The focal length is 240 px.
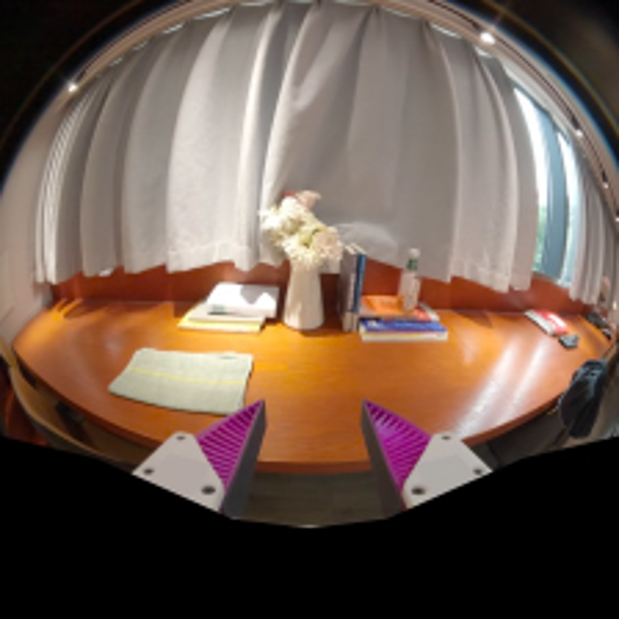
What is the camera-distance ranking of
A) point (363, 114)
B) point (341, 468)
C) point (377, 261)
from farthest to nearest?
point (377, 261) > point (363, 114) > point (341, 468)

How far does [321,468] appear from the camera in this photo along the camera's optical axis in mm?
331

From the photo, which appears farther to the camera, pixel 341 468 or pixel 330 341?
pixel 330 341

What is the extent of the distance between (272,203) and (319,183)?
159 mm

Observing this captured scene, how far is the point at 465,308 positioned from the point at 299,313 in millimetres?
741

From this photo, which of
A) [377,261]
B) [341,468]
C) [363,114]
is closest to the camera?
[341,468]

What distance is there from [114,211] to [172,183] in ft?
1.003

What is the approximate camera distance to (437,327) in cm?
69.7

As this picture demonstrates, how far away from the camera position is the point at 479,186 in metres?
0.644

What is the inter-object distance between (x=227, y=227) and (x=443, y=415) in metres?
0.794

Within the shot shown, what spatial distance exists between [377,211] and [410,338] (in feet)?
1.325

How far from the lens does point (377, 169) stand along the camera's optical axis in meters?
0.634

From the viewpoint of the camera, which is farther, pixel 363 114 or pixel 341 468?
pixel 363 114

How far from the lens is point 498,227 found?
0.686 m

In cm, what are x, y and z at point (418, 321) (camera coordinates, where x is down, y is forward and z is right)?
(4.2, 72.6, 35.0)

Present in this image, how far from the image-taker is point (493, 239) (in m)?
0.714

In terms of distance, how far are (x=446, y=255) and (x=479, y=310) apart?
39.6 centimetres

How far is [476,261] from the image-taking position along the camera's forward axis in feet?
2.517

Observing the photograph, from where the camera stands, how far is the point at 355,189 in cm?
66.6

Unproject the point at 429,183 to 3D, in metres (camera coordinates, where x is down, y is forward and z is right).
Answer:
(-0.405, 0.637, 0.388)

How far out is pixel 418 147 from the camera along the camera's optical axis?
1.960ft

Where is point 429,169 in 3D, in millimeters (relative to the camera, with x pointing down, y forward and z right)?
(-451, 617, 389)
